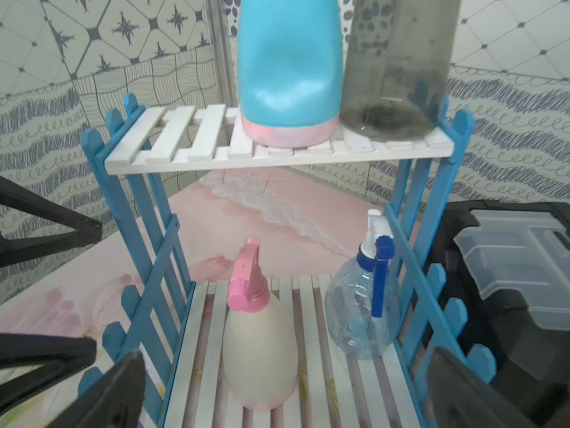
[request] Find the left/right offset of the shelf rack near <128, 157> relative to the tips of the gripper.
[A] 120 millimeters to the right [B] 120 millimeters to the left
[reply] [B] 120 millimeters to the left
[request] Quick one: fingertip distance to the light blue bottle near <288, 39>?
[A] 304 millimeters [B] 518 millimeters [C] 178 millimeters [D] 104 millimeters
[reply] [C] 178 millimeters
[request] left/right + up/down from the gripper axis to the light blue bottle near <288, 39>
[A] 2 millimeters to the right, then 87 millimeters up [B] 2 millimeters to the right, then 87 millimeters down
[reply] [A] 2 millimeters to the right, then 87 millimeters up
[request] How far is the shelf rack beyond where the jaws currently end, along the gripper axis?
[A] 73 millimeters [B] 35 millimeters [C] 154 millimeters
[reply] [C] 154 millimeters
